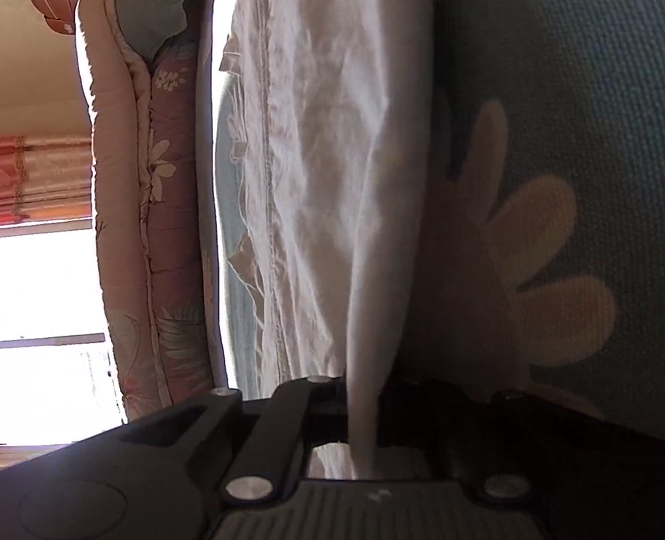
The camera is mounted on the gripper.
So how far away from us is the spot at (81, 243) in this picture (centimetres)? 218.1 cm or so.
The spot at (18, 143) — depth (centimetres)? Estimated at 173.7 cm.
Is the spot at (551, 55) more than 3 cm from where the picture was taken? yes
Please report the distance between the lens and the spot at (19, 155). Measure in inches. 69.6 in or so.
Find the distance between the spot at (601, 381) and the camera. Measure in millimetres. About 73 mm from the camera.
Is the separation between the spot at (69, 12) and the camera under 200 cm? yes
